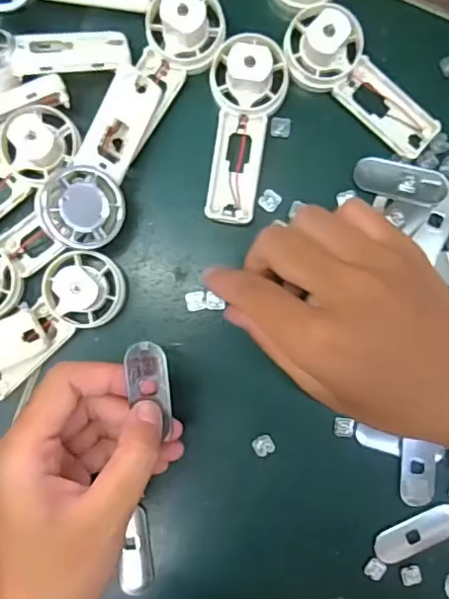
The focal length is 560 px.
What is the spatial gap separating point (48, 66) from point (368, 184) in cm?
17.2

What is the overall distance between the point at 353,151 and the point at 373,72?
41mm

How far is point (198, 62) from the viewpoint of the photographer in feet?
0.972

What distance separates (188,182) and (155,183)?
0.018 metres

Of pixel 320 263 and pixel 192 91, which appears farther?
pixel 192 91

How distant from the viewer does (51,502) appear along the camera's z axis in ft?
0.740

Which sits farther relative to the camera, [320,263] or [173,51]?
[173,51]

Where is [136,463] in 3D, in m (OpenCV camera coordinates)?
(-0.036, 0.068, 0.230)

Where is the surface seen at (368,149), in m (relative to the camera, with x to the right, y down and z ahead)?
(0.078, -0.081, 0.306)

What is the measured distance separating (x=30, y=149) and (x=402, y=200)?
192mm

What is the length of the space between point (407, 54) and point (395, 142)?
0.049 metres

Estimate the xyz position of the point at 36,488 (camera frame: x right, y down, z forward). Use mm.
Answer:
(-76, 76, 223)

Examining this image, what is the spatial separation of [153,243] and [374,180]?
12.3cm

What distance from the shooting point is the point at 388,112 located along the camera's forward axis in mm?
304

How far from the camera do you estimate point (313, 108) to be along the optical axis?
308 millimetres

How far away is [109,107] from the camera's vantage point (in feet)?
0.926

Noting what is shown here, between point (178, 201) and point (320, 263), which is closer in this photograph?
point (320, 263)

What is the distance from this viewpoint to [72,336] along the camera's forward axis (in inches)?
11.77

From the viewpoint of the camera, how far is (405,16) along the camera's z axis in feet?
1.012

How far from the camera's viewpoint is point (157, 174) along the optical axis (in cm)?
30.9

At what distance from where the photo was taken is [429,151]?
0.305 meters
